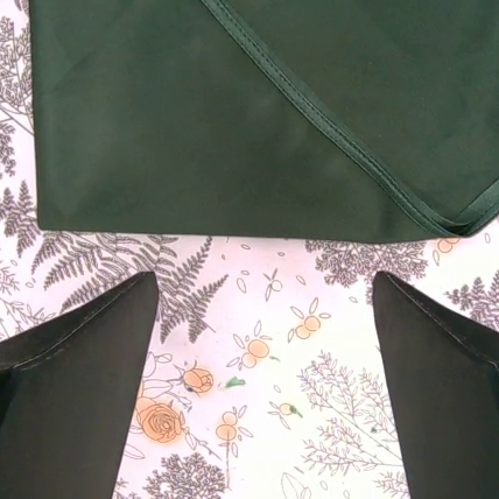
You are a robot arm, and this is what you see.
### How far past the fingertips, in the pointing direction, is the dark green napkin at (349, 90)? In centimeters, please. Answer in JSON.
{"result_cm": 13.9}

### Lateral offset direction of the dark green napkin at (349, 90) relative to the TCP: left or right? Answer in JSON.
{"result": "right"}

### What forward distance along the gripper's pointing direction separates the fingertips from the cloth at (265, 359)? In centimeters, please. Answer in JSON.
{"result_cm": 3.6}

